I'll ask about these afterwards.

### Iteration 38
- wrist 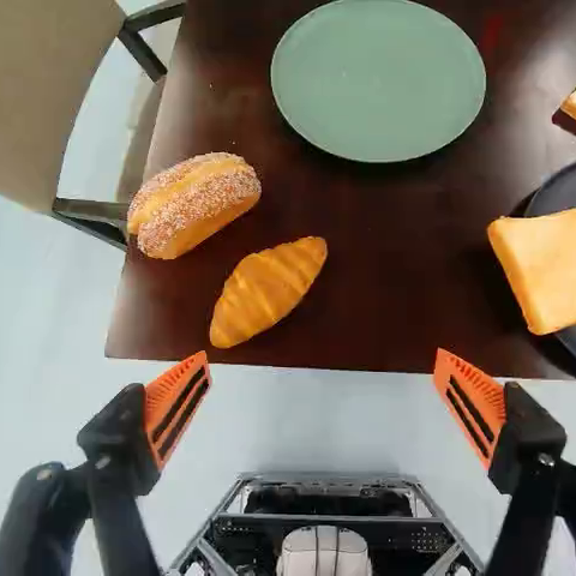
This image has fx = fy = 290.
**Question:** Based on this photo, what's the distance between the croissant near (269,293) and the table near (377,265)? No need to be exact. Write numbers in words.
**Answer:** Twelve centimetres.


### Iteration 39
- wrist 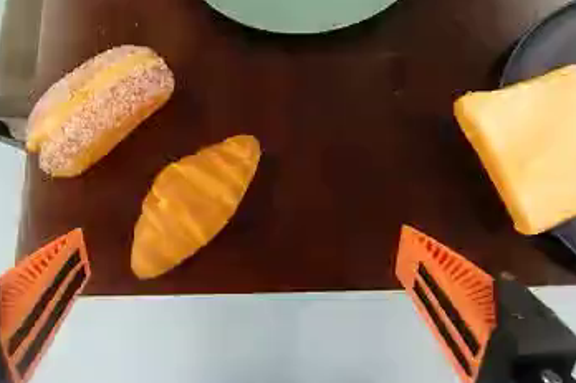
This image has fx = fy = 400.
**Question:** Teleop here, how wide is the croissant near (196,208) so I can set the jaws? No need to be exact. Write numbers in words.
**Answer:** Seven centimetres.


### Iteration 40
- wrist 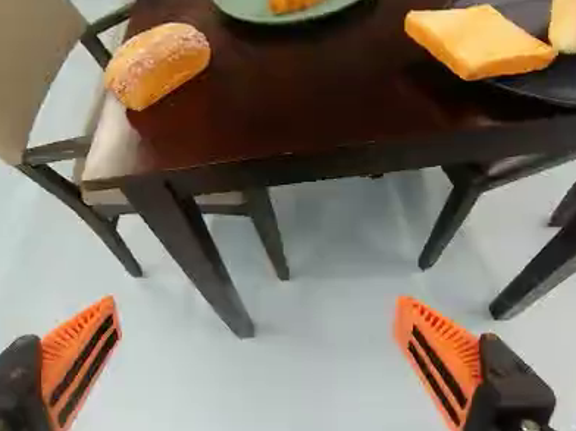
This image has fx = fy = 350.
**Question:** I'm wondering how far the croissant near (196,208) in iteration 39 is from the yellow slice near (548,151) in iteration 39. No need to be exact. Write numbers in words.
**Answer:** Twenty-six centimetres.

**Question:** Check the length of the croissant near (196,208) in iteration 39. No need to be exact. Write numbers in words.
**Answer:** Fourteen centimetres.

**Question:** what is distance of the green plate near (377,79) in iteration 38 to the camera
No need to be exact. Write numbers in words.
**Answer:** Thirty-four centimetres.

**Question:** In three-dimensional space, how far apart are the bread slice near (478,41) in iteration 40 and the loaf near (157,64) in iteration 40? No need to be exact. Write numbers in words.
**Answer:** Thirty-four centimetres.

